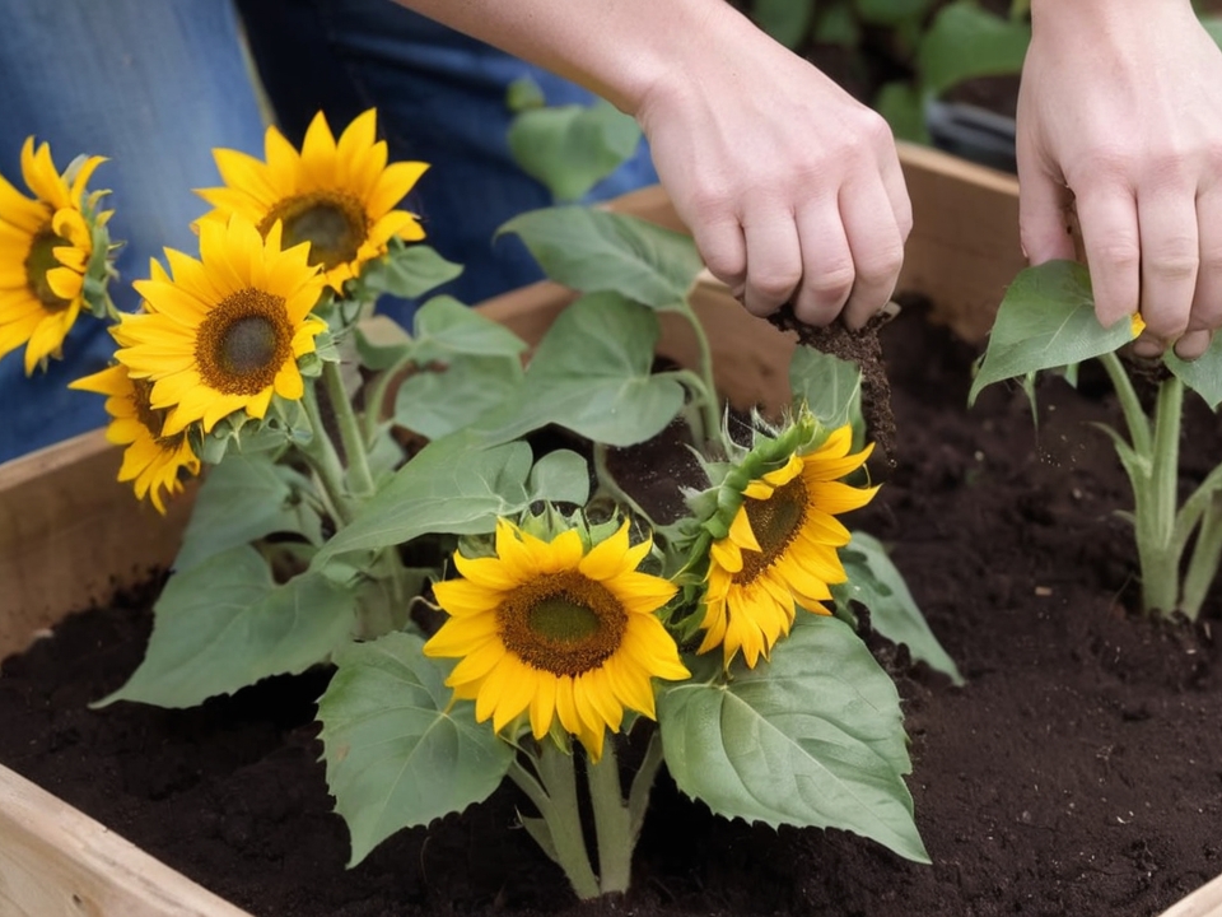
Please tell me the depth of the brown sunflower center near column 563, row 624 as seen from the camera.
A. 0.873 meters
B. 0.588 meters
A
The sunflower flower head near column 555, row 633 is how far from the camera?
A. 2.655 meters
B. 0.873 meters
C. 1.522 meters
B
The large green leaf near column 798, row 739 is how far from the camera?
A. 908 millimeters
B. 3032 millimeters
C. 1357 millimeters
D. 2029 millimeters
A
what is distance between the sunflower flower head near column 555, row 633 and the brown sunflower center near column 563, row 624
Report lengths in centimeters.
0.4 centimeters
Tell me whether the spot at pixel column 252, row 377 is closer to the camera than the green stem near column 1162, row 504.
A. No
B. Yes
B
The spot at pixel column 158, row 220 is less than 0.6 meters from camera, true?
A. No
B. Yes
A
